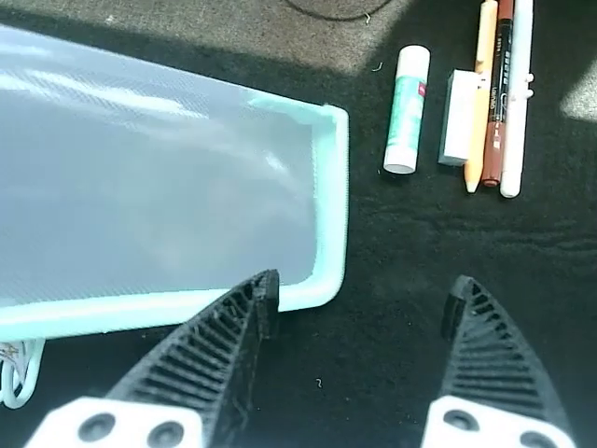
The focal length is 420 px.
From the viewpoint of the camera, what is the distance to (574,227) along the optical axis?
27.6 centimetres

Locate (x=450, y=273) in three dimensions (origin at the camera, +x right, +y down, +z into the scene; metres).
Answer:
(0.103, 0.036, 0.278)

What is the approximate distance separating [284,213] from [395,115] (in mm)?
106

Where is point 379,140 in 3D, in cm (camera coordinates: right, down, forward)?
(6.1, -5.4, 29.8)

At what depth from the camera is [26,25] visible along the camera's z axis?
0.344 m

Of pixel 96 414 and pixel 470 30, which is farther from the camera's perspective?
pixel 470 30

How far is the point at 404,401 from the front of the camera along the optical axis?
263 mm

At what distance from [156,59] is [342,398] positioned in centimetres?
27.7

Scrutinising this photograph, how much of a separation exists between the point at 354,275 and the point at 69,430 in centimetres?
22.6

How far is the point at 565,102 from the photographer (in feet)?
0.955

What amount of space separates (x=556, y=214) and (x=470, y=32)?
0.141 meters

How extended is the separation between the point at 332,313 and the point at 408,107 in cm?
14.6

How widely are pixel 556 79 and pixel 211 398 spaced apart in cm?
31.7

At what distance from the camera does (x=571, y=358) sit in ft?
0.858

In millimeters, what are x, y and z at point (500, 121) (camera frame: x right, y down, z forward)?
(137, -63, 282)

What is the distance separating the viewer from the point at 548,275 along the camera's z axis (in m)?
0.273

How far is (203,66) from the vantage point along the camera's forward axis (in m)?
0.322

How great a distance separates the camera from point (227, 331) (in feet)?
0.342

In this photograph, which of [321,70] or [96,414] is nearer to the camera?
[96,414]

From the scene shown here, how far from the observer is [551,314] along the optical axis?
0.268 metres

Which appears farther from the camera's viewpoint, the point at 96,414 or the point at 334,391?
the point at 334,391
